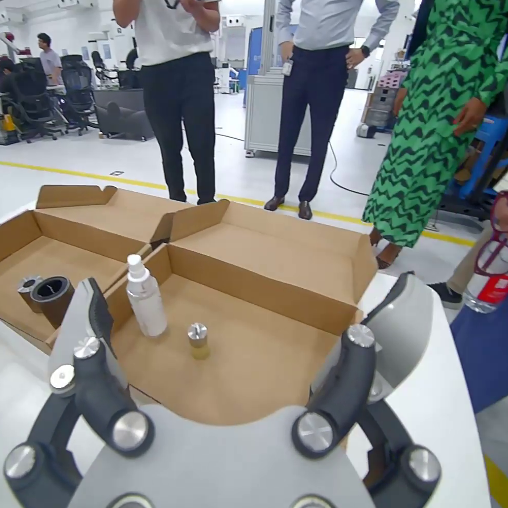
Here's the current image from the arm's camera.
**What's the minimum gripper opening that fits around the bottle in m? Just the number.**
0.038

